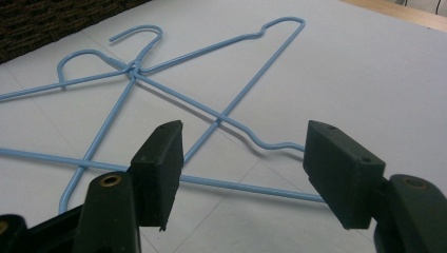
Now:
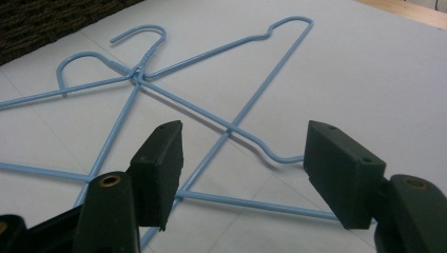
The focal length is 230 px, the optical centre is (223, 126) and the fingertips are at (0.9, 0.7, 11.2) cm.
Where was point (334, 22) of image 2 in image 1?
[326, 22]
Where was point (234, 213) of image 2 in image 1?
[220, 195]
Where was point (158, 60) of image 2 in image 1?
[154, 56]
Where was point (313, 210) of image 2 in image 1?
[296, 192]
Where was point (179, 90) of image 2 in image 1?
[173, 83]
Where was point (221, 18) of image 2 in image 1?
[217, 18]
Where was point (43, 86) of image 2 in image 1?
[44, 80]
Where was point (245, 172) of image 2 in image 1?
[232, 158]
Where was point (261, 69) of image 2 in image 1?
[253, 64]
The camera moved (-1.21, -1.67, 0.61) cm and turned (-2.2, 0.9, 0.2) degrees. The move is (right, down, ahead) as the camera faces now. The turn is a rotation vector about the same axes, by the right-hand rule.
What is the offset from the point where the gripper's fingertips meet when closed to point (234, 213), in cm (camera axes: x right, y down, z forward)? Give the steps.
In image 1: (220, 195)
Lens distortion: small
With the camera's turn undone = (220, 195) rotated by (2.2, -0.9, -0.2) degrees = (217, 186)
Disparity in y = 186 - 213 = -27 px
Pixels from centre = 186 - 126 = 60 px
Depth = (focal length · move down - pixels from centre · move ahead) / disparity = (230 · (-1.67) - 60 · 0.61) / (-27) = (-384.1 - 36.6) / (-27) = -420.7 / (-27) = 15.6 cm
Right of the camera = (x - centre x) · depth / focal length = (234 - 223) · 15.6 / 230 = 0.7 cm
Down from the camera = (y - centre y) · depth / focal length = (213 - 126) · 15.6 / 230 = 5.9 cm
Offset = (right, down, depth) - fingertips = (0.7, 5.9, 15.6) - (0.9, 0.7, 11.2) = (-0.2, 5.2, 4.4) cm
Between the fingers? no
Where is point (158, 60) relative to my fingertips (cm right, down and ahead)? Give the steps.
In image 1: (154, 56)
Lens distortion: small
With the camera's turn undone = (154, 56) rotated by (2.2, -0.9, -0.2) degrees = (149, 46)
Disparity in y = 46 - 60 = -14 px
Pixels from centre = 46 - 126 = -80 px
Depth = (focal length · move down - pixels from centre · move ahead) / disparity = (230 · (-1.67) - (-80) · 0.61) / (-14) = (-384.1 - (-48.8)) / (-14) = -335.3 / (-14) = 23.9 cm
Right of the camera = (x - centre x) · depth / focal length = (158 - 223) · 23.9 / 230 = -6.8 cm
Down from the camera = (y - centre y) · depth / focal length = (60 - 126) · 23.9 / 230 = -6.9 cm
Offset = (right, down, depth) - fingertips = (-6.8, -6.9, 23.9) - (0.9, 0.7, 11.2) = (-7.7, -7.6, 12.7) cm
Between the fingers? no
